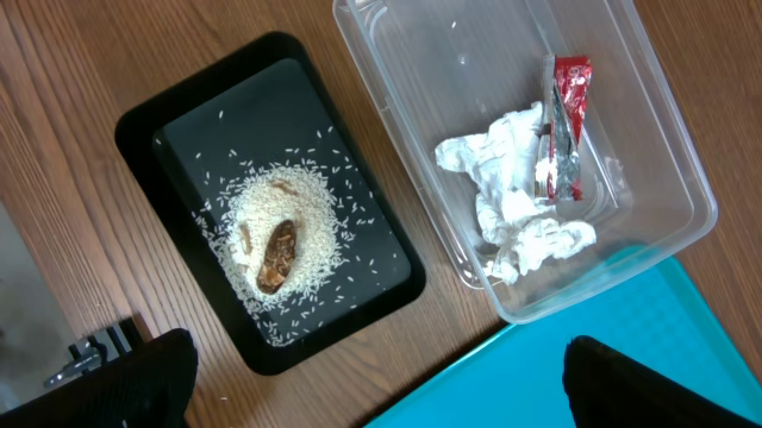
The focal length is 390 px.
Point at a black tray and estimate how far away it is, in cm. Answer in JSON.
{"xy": [260, 87], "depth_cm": 36.8}
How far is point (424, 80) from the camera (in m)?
0.376
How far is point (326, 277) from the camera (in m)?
0.385
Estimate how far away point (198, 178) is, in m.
0.372
